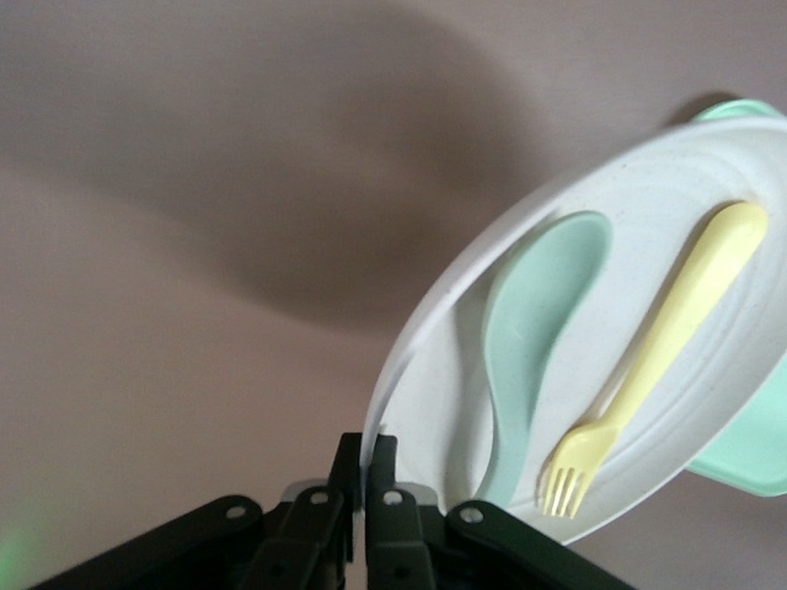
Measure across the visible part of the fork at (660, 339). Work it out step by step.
True span ≈ 15.3 cm
Opposite edges: (543, 512), (754, 204)
Apparent span = √((754 - 543)² + (512 - 204)²) = 373 px
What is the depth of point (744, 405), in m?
0.222
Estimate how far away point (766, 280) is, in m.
0.195
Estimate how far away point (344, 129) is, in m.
0.283
